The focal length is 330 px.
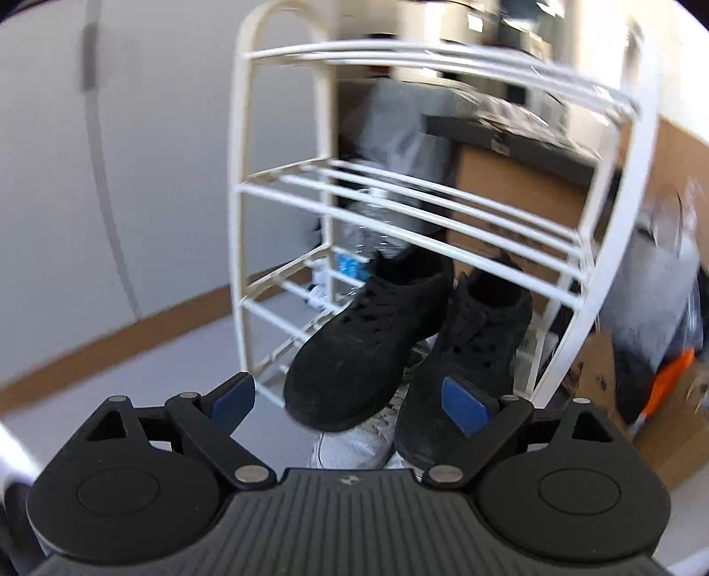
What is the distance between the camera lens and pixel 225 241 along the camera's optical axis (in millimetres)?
628

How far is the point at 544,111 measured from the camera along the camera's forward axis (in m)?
1.428

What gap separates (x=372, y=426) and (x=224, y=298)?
18.16 inches

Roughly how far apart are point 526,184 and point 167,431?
0.639 metres

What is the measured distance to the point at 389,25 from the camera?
0.848m

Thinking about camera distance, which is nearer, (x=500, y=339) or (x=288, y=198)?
(x=500, y=339)

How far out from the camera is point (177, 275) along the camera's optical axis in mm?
587

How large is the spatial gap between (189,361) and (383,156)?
0.640 m

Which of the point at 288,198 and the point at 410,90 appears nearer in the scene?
the point at 288,198

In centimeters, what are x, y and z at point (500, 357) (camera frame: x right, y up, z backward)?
(14.0, -5.2, -28.5)

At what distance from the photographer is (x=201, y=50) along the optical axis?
0.386 m

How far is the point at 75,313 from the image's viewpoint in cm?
45.2

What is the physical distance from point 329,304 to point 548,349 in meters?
0.440

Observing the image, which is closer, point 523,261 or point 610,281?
point 610,281

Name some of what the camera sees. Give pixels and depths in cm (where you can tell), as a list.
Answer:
- rack [328, 195]
- white sneakers [354, 443]: 39.8 cm
- black sneakers [408, 336]: 31.1 cm

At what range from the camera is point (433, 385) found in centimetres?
27.8

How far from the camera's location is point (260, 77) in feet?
1.594

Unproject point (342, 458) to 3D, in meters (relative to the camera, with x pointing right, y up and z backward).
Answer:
(-0.012, -0.198, -0.385)
